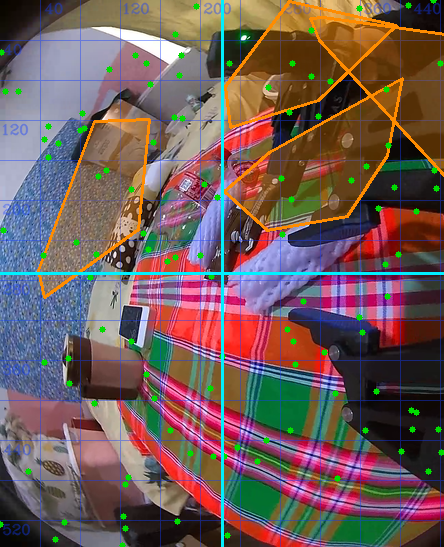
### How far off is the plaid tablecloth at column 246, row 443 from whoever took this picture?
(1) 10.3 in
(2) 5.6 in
(2)

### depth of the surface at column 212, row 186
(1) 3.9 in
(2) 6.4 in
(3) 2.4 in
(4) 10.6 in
(4)

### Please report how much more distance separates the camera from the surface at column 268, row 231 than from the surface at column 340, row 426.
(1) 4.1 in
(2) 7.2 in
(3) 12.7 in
(1)

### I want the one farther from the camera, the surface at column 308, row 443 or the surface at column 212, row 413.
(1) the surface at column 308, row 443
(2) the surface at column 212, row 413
(2)

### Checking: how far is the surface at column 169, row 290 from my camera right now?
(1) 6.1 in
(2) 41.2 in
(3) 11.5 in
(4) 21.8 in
(3)

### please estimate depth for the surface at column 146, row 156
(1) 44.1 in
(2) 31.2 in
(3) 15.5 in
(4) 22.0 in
(1)

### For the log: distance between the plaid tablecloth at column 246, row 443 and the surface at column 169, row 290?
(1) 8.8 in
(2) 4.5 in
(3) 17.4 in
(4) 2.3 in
(1)

